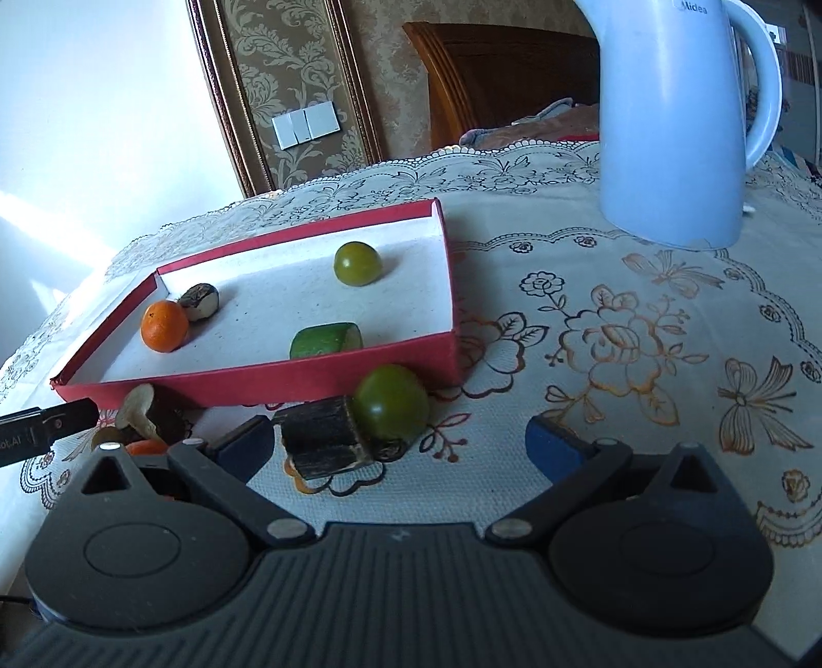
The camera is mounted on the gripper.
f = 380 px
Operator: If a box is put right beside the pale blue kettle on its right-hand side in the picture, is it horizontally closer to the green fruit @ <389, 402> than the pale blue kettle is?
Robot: no
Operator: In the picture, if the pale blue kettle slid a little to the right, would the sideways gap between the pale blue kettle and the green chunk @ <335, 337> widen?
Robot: yes
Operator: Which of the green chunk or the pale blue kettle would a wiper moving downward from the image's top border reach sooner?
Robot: the pale blue kettle
